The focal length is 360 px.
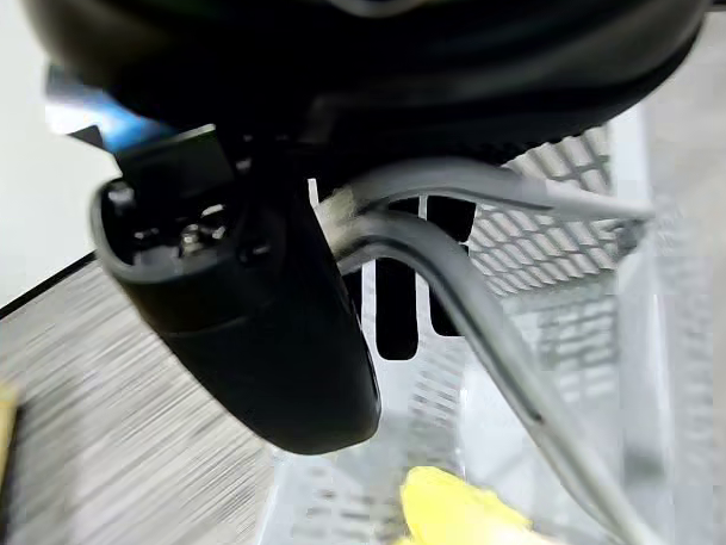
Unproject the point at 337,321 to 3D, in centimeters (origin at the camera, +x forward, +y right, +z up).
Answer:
(7.1, -0.5, -1.0)

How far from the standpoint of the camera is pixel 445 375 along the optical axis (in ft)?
1.224

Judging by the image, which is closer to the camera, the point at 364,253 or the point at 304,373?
the point at 304,373

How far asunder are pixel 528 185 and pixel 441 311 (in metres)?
0.049

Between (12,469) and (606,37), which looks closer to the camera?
(606,37)

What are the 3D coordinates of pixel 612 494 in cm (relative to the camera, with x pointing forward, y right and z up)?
(13.7, 9.8, -8.7)

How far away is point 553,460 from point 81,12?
0.536 ft

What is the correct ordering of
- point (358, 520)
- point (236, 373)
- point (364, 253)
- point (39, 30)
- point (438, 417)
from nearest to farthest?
point (39, 30) < point (236, 373) < point (364, 253) < point (358, 520) < point (438, 417)

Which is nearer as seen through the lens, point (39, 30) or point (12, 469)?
point (39, 30)

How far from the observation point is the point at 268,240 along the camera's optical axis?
57 millimetres

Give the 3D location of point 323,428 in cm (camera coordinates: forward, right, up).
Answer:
(8.4, -0.9, -3.7)

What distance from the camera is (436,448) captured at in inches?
13.31

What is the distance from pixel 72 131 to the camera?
52 millimetres

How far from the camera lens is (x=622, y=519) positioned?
14.0 cm

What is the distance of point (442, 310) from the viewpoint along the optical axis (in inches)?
4.59

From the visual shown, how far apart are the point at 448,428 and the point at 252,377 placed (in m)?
0.334

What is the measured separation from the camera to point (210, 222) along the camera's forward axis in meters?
0.057

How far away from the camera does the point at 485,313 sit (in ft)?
0.339

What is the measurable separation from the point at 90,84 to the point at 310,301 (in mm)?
43

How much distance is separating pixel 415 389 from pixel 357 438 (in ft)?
0.900

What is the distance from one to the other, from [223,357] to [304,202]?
0.103ft

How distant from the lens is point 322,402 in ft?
0.257

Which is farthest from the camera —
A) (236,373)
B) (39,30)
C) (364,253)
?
(364,253)
